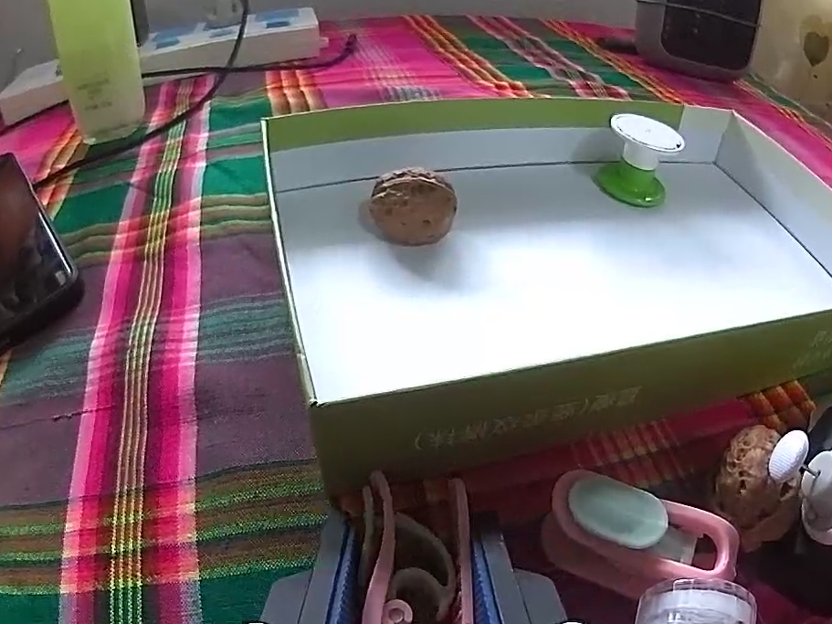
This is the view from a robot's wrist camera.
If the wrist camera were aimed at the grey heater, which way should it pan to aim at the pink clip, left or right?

left

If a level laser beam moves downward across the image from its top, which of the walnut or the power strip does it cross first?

the power strip

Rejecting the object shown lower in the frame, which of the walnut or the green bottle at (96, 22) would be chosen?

the green bottle

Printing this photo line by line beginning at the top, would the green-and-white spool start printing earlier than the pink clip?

yes

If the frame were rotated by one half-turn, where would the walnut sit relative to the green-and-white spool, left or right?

right

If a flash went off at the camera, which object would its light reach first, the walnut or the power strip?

the walnut

